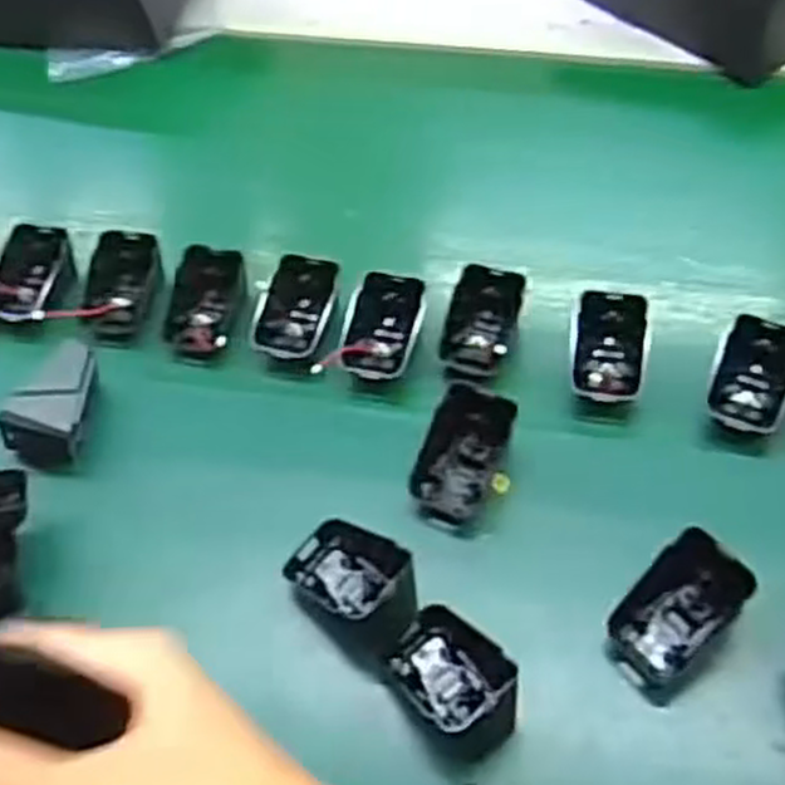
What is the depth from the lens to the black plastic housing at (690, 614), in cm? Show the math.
Opposite edges: (727, 552), (625, 677)
Actual size parallel to the image plane ≈ 7.8 cm
Size in the image = √((727 − 625)² + (677 − 552)²) = 161 px
Focal length ≈ 990 px
Distance = focal length × actual size ÷ size in the image = 990 × 7.8 ÷ 161 = 48.0 cm
